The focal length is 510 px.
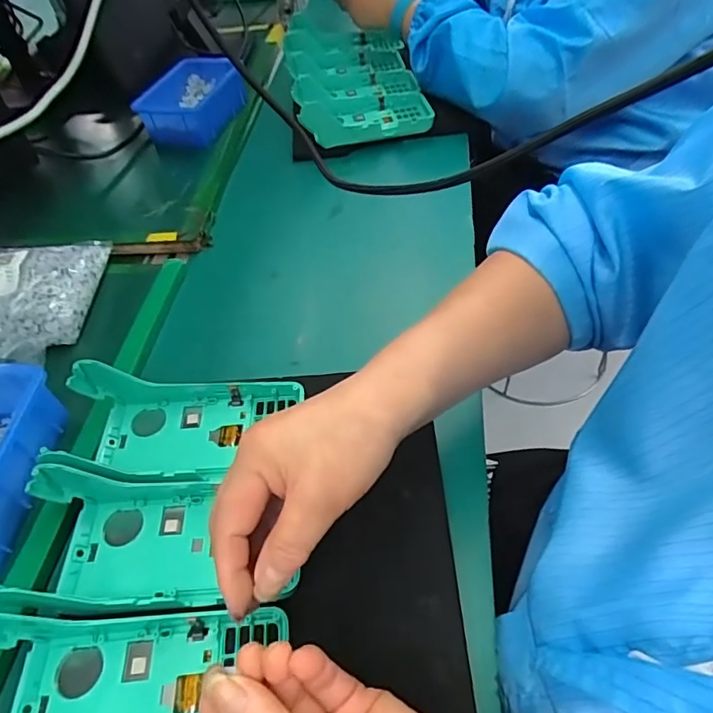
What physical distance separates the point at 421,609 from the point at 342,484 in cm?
12.4

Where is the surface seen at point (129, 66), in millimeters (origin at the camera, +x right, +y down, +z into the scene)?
(-297, -380, 671)

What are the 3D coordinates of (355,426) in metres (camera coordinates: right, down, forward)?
(-0.001, 0.033, 0.244)

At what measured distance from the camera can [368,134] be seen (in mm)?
635

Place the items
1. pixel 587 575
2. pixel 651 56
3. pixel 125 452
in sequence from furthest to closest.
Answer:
1. pixel 651 56
2. pixel 125 452
3. pixel 587 575

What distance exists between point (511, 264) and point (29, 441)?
1.139 feet

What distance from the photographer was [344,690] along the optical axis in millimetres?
244

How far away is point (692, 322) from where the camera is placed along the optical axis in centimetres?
22.4

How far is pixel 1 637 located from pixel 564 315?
0.375m

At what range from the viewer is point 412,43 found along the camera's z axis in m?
0.636

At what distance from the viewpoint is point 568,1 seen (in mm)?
559

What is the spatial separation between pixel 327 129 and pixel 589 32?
0.993ft

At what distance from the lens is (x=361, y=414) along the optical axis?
24.8 cm

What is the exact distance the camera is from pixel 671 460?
23.7 centimetres

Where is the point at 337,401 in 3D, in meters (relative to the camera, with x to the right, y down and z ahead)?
(-0.010, 0.022, 0.257)

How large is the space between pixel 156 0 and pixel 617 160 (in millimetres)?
687

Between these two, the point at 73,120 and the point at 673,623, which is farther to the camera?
the point at 73,120

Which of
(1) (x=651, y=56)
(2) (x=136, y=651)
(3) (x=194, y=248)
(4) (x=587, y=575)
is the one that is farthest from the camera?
(1) (x=651, y=56)

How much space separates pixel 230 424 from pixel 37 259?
25.6cm

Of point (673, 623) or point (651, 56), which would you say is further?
point (651, 56)

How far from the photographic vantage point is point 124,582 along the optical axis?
0.325 m

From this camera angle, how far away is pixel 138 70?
0.689 m
